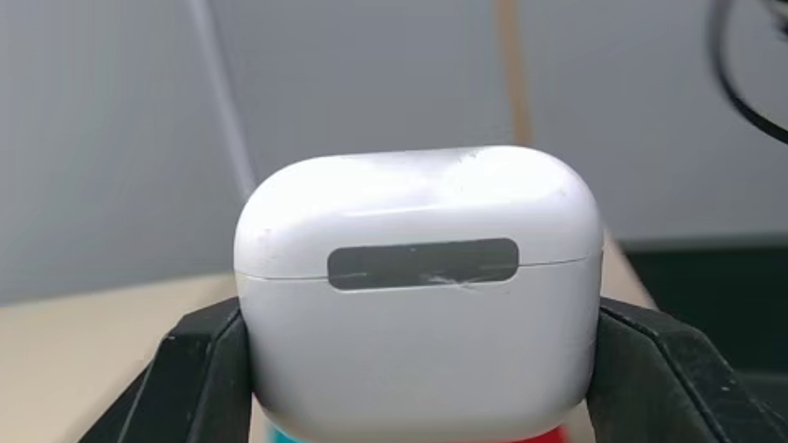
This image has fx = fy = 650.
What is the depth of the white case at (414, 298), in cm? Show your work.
Actual span ≈ 4.9 cm
Edges: (242, 310), (599, 287)
Span in the image = √((599 − 242)² + (310 − 287)²) = 358 px
Depth = focal length × actual span ÷ span in the image = 650 × 4.9 ÷ 358 = 8.9 cm
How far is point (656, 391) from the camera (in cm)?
7.4
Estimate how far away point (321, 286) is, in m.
0.09
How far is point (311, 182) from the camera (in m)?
0.09
